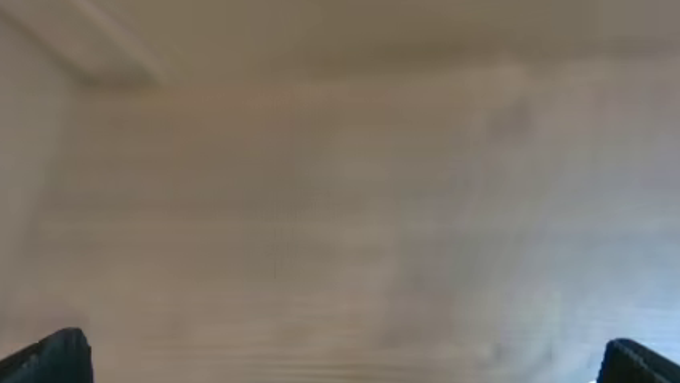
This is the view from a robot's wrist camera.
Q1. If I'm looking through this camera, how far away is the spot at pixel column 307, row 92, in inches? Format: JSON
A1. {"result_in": 20.6}

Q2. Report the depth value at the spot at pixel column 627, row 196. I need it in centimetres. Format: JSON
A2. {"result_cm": 39.7}

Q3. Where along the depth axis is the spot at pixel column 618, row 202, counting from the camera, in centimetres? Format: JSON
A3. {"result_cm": 39.7}

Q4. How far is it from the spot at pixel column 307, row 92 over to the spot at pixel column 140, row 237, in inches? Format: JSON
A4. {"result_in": 8.6}

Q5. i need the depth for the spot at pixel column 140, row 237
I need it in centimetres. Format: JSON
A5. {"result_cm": 51.3}

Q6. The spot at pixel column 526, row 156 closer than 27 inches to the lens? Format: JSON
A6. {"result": true}

